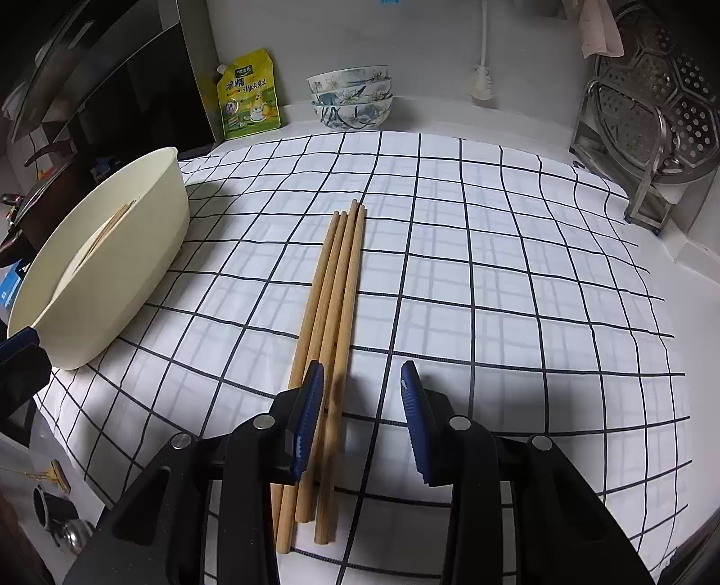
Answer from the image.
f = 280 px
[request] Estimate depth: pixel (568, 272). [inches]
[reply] Approx. 6.9 in
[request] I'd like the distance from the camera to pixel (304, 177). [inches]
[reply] Approx. 10.8 in
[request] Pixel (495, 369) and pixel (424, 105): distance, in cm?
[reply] Approx. 44.0 cm
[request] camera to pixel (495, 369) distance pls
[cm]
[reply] Approx. 14.1 cm
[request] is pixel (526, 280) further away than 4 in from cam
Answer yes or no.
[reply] Yes
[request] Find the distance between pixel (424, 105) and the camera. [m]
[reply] Approx. 0.368 m
